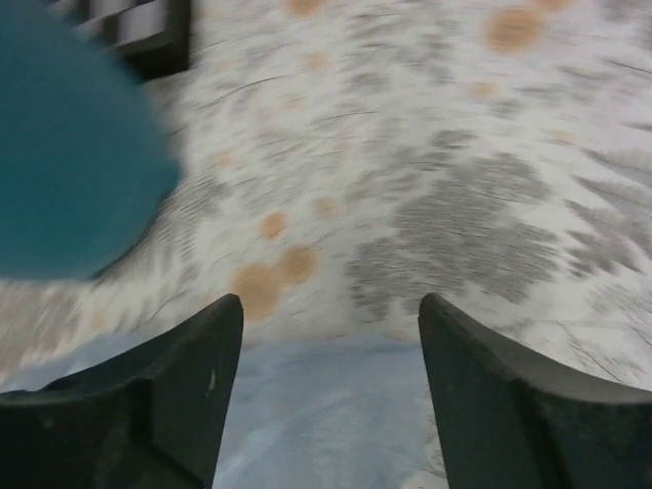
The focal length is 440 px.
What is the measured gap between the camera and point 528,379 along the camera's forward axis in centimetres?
7.4

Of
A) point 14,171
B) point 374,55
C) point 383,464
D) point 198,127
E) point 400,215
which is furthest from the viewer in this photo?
point 198,127

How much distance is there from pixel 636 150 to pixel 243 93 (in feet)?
0.998

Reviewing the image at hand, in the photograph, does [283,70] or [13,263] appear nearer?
[13,263]

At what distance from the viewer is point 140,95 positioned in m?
0.347

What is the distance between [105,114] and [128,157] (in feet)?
0.112

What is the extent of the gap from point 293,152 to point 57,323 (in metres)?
0.269

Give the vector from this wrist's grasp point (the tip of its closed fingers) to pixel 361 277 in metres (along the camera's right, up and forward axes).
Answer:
(0.024, -0.004, 0.174)

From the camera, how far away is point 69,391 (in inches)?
2.73

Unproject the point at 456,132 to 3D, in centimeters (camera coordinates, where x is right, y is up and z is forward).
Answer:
(9.6, 8.2, 32.2)

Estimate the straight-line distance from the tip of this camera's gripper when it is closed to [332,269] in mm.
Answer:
182

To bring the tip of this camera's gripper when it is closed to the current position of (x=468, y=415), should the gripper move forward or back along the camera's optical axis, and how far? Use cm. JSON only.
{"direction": "back", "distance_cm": 5.1}

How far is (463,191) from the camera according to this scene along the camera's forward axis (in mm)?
312

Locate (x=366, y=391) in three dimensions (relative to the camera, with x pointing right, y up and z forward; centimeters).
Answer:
(2.8, -10.2, 30.5)

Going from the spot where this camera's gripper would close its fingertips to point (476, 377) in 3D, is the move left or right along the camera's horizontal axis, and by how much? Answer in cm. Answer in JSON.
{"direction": "right", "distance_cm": 3.0}

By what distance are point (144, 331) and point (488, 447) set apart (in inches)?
13.57

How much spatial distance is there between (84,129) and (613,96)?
35.0cm

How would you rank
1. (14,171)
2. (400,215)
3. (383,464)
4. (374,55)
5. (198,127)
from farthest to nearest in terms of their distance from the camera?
(198,127) > (374,55) > (400,215) > (383,464) > (14,171)

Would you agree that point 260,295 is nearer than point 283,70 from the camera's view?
Yes

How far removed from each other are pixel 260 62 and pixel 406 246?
214 millimetres

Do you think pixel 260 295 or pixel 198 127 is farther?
pixel 198 127

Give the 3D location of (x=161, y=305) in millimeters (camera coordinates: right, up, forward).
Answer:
(-139, -51, 373)

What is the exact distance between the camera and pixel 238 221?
0.366 m

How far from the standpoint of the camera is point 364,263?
324 millimetres

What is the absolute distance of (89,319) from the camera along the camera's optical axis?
394mm

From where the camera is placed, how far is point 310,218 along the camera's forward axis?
34.5cm

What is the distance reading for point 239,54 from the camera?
402mm
